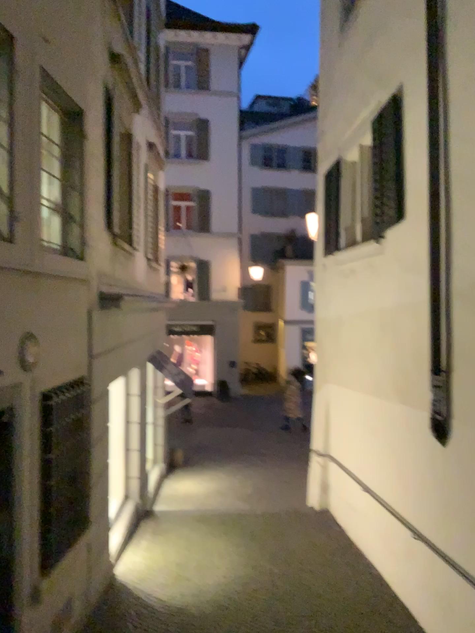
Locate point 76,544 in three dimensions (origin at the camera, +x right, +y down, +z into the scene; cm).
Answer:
(-133, 195, 438)

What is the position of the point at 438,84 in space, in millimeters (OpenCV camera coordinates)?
(1691, -1895, 4430)

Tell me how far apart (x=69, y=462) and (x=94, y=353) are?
41.6 inches

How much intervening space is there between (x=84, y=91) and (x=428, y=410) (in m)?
4.17

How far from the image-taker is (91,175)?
491cm

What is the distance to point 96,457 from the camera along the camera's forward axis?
479cm

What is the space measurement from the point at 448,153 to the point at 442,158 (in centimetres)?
7

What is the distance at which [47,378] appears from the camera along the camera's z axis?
12.8ft

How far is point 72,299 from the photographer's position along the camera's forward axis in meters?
4.36

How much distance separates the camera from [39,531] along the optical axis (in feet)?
12.4

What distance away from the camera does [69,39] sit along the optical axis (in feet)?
14.3

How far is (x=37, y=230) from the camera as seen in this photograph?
368 cm

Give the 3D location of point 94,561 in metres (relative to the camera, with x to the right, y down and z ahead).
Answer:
(-1.30, 2.29, 4.80)

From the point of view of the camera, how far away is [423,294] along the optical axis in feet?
15.9

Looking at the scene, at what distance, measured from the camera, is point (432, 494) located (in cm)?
471
